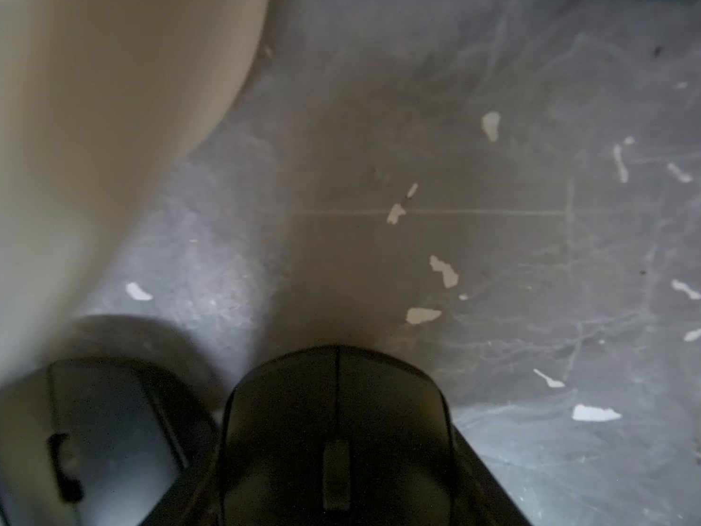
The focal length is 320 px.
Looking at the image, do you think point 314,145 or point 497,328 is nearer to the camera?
point 314,145

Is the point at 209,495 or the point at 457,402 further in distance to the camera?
the point at 457,402

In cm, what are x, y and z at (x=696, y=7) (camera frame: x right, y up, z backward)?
(6.6, 4.6, -6.6)

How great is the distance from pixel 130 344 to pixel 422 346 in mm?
86

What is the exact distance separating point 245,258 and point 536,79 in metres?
0.075

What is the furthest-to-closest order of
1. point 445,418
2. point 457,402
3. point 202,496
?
point 457,402 > point 445,418 > point 202,496

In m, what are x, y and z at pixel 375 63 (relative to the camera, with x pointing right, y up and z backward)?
(0.005, 0.037, -0.064)

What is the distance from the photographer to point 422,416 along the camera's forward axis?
0.079 metres

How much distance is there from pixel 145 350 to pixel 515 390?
4.49 inches

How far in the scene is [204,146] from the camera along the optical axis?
0.069m

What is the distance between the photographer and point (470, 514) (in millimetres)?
64

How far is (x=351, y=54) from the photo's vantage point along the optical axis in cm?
6.3

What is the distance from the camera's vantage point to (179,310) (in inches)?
3.38

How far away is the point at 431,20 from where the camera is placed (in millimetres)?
62

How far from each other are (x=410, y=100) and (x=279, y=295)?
5.4 centimetres

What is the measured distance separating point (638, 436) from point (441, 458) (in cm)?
8.7

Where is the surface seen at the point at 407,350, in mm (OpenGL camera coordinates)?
(17, -24, -96)

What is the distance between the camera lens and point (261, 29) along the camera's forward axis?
0.061 m

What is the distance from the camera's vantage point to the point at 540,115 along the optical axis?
0.072 meters

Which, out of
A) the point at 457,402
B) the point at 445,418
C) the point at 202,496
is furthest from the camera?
the point at 457,402

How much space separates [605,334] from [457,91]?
7.9cm

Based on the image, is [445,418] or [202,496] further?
[445,418]

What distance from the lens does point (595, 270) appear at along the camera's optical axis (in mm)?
90
